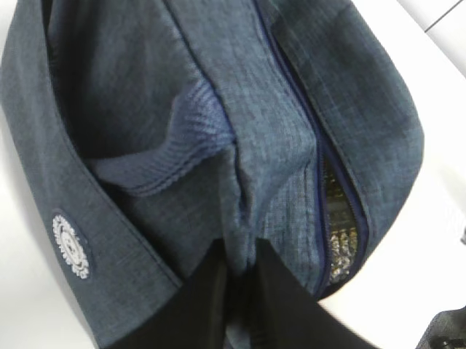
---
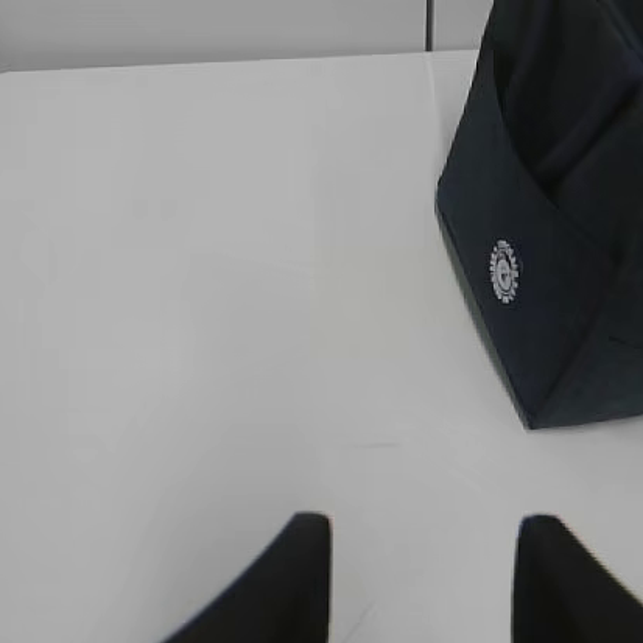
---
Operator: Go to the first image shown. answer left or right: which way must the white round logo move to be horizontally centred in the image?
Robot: Right.
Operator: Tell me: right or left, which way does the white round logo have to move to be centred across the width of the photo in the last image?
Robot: Left.
